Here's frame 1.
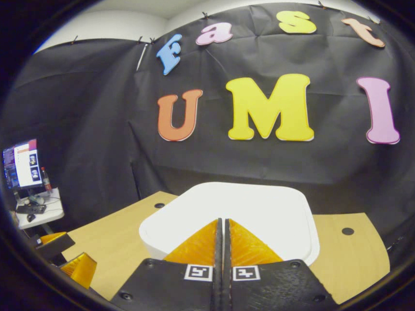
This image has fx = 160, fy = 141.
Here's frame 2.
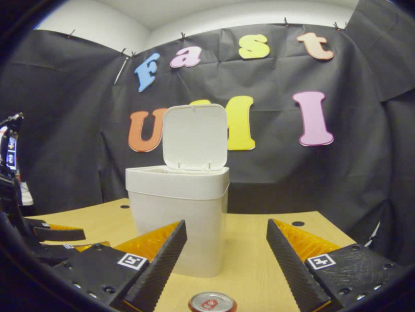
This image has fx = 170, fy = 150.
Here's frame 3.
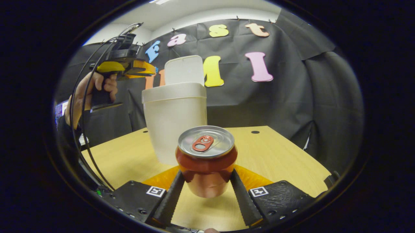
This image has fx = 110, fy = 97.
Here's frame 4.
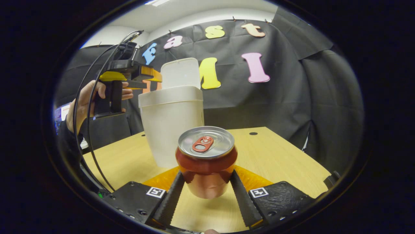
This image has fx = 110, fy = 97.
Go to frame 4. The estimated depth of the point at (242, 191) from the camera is 7 cm.
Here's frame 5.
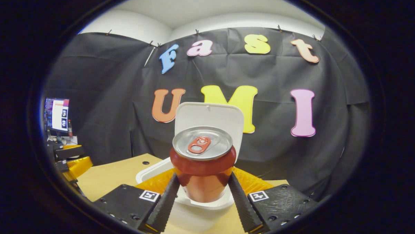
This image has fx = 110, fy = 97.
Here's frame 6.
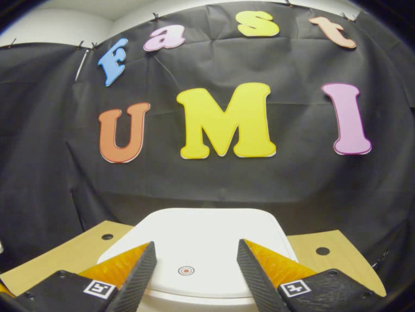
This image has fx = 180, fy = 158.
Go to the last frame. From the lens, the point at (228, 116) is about 61 cm away.
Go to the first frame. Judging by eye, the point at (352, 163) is 38 cm from the camera.
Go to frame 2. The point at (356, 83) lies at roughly 48 cm from the camera.
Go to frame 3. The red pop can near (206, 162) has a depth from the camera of 8 cm.
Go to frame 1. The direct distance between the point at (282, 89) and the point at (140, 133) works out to 91 cm.
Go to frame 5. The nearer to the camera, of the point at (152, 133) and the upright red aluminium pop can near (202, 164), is the upright red aluminium pop can near (202, 164).
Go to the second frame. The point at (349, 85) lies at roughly 51 cm from the camera.
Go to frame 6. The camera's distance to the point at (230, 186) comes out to 63 cm.
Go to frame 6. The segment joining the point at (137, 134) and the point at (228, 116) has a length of 40 cm.
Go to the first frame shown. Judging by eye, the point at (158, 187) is 99 cm from the camera.
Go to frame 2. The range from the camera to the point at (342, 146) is 56 cm.
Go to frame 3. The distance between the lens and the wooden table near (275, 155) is 33 cm.
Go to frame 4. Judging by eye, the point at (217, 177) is 9 cm from the camera.
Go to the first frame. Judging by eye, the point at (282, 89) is 50 cm from the camera.
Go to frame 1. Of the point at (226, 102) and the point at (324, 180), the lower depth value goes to the point at (324, 180).
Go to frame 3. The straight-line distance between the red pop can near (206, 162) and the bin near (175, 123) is 23 cm.
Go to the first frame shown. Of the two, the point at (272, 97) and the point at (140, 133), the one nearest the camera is the point at (272, 97).
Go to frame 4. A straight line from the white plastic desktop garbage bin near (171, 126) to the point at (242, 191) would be 27 cm long.
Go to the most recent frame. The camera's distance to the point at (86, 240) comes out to 54 cm.
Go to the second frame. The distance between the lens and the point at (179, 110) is 47 cm.
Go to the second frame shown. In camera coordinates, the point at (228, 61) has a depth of 83 cm.
